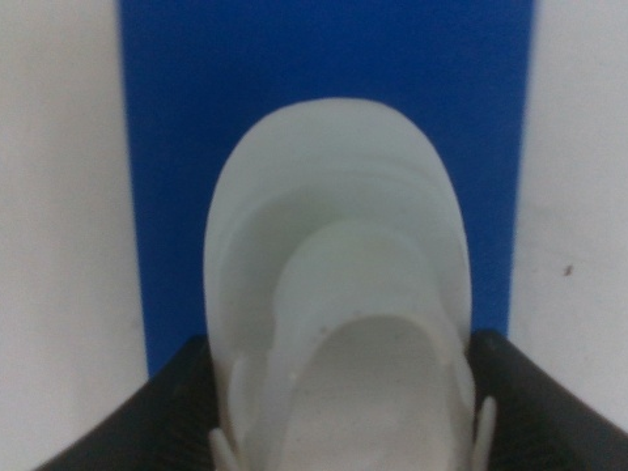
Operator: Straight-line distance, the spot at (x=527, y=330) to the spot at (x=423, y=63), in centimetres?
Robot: 7.8
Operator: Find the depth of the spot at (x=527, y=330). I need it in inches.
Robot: 6.4
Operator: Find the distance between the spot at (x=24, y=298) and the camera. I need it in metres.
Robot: 0.171
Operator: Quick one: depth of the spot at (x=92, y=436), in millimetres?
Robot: 84
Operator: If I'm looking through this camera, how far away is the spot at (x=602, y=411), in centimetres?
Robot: 16.9
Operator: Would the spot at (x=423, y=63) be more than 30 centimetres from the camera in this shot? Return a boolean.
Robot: False
